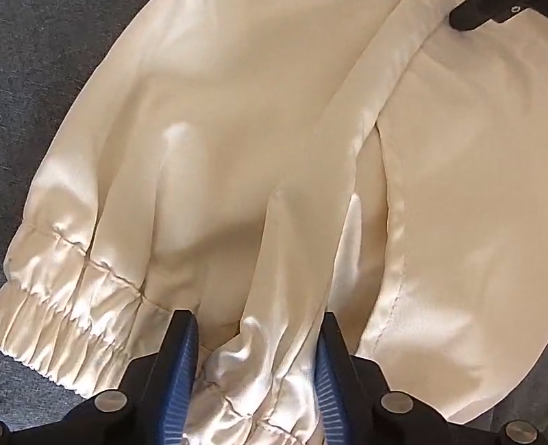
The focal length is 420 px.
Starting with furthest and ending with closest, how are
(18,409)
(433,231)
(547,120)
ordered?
(547,120)
(433,231)
(18,409)

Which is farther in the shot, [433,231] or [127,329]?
[433,231]

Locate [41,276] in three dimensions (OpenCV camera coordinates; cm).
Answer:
(-6.6, 1.6, 10.6)

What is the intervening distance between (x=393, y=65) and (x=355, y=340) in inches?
4.16

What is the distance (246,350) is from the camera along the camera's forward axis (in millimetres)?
118

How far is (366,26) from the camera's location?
0.494 feet

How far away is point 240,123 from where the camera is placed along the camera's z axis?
13.2cm

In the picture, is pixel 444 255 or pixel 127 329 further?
pixel 444 255

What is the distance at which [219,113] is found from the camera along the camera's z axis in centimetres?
13.0

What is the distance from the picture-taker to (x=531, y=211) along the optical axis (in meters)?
0.18

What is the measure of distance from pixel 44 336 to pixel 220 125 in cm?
8.4

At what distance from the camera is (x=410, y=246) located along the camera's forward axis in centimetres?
15.3

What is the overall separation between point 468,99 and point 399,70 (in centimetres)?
4.2

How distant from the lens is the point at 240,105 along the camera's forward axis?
0.13 m

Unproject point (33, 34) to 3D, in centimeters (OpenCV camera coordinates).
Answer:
(-7.7, -6.1, 11.0)

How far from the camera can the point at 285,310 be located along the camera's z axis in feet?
0.41

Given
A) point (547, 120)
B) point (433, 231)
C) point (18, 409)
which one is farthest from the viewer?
point (547, 120)

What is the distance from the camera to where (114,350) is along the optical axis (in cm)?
11.3

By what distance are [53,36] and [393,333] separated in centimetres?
15.8

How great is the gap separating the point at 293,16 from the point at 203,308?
10.7cm

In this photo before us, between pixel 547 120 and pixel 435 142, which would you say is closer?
pixel 435 142

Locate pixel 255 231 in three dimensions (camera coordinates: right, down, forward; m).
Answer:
(-0.006, 0.003, 0.133)

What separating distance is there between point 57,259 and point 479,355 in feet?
0.56
